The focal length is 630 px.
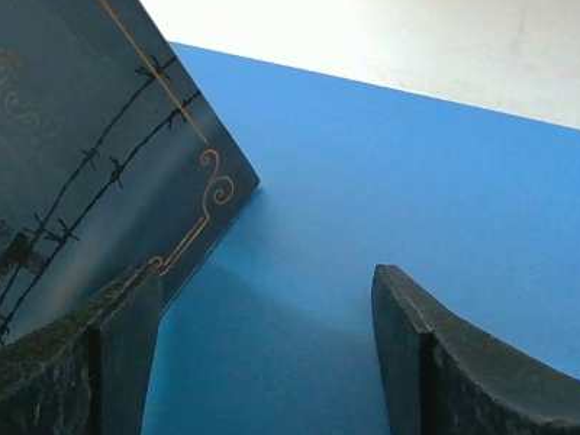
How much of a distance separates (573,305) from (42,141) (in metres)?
0.119

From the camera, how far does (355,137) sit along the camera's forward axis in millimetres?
174

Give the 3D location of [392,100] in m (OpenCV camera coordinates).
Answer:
(0.029, -0.033, 0.177)

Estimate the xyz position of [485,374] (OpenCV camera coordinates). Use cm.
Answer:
(2.5, 2.0, 8.2)

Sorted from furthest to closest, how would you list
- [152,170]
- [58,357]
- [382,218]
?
[382,218] → [152,170] → [58,357]

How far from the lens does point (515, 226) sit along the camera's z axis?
0.154m

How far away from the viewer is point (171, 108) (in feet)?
0.428

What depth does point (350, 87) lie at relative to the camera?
182 millimetres

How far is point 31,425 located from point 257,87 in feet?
0.430

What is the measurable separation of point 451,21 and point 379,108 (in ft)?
0.380

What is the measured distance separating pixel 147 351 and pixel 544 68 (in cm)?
21.0

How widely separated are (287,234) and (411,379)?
0.219 feet

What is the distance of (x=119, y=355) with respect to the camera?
11.4cm

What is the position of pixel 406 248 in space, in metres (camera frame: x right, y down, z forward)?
(0.029, 0.008, 0.157)

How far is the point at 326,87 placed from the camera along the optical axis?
18.3 centimetres

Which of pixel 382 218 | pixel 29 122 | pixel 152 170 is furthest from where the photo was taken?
pixel 382 218

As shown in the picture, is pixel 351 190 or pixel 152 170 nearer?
pixel 152 170

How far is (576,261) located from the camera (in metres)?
0.148

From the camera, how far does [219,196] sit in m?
0.152

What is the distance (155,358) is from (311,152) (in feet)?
0.223

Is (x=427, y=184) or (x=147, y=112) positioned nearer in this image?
(x=147, y=112)

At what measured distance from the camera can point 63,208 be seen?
12.1 centimetres

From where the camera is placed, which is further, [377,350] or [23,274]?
[377,350]
